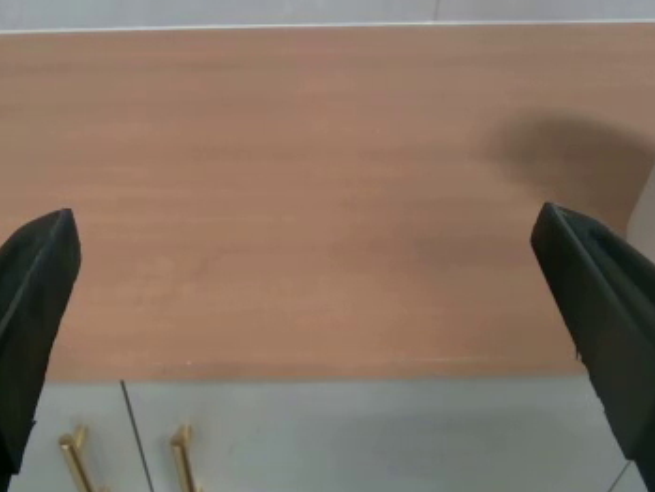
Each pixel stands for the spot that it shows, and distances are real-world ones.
1. Now find how far point column 299, row 38 is from point column 207, row 292. Round it. Don't use digits.
twenty inches
2. Taking point column 558, row 393 as the closer one, how much farther is point column 421, row 2? Round it. Don't use digits.
seventeen inches
3. point column 577, row 40 or point column 353, row 297 nearer to camera
point column 353, row 297
4. Ranking point column 299, row 38 and point column 207, row 292 by distance from the camera, which comes out farther?
point column 299, row 38
5. Checking: how far is point column 83, row 346 from my camera right now? Round it. Don't use digits.
fifteen inches
